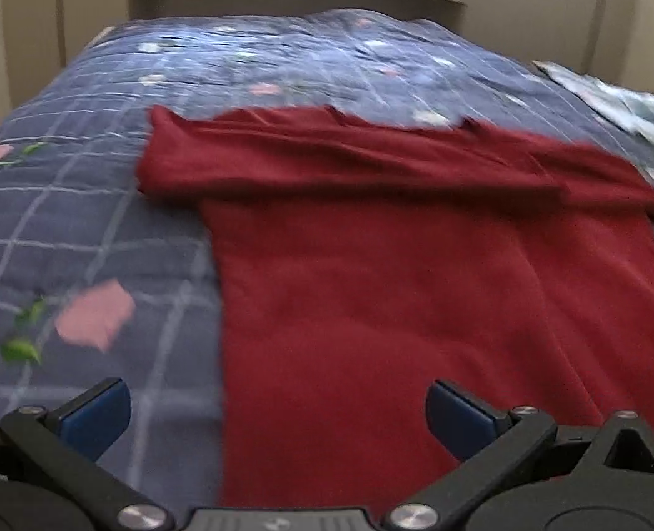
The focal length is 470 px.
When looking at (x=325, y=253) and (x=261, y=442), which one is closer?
(x=261, y=442)

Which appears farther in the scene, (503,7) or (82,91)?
(503,7)

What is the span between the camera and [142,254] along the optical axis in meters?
0.277

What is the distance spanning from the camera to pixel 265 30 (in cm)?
103.1

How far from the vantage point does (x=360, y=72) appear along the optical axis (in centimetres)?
75.5

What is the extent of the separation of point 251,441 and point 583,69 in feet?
8.157

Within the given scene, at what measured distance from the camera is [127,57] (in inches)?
28.76

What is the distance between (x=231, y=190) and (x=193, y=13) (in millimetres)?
1861

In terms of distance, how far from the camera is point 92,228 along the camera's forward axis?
11.59 inches

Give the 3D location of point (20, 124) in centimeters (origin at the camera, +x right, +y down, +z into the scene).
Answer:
(-35.6, -17.1, 44.3)

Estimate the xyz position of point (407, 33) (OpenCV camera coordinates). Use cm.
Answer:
(22.6, -61.2, 111.2)

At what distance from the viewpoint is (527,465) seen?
0.260 feet

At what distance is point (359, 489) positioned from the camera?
0.532ft

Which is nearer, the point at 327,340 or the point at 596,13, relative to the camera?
the point at 327,340

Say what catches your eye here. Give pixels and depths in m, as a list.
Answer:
- blue checked bedspread (24, 225): 0.283 m

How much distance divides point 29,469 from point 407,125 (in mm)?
544

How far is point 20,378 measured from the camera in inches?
7.35

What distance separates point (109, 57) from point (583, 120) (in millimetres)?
867
